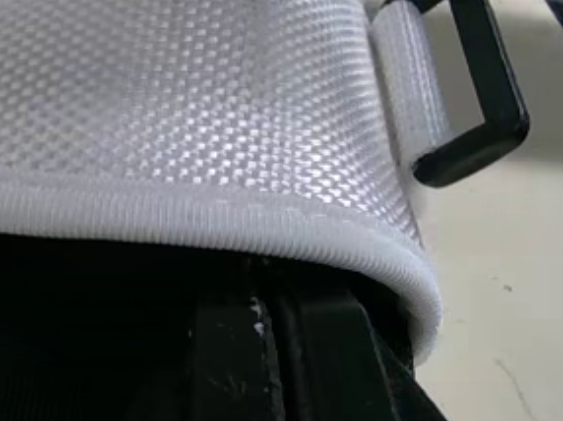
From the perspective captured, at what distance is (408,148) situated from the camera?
106 mm

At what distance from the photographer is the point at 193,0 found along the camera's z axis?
0.306ft

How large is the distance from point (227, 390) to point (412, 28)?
0.073 metres

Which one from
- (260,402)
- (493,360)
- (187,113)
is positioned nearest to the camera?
(260,402)

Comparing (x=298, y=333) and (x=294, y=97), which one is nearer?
(x=298, y=333)

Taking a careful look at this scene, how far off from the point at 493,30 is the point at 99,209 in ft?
0.239

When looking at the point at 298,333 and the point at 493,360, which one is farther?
the point at 493,360

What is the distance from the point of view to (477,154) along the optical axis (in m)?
0.102

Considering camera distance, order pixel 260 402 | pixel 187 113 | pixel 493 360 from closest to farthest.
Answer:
pixel 260 402 < pixel 187 113 < pixel 493 360

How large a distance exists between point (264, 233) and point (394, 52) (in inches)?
1.81

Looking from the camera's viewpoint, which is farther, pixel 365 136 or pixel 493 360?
pixel 493 360

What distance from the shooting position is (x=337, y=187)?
0.090 meters

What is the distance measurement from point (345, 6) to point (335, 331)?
53 millimetres

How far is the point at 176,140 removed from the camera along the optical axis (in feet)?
0.273

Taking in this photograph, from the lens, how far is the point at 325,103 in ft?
0.314

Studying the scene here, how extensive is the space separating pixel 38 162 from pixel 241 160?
0.022 meters

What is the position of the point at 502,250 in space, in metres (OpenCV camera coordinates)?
(0.041, 0.008, 0.150)

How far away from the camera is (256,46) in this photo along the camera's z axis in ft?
0.306

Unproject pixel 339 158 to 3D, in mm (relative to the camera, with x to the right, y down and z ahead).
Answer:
(7, -6, 93)

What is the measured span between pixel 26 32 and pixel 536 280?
0.102m

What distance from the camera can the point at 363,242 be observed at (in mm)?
85

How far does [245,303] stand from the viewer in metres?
0.076

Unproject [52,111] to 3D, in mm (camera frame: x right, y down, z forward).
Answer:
(-25, -11, 83)
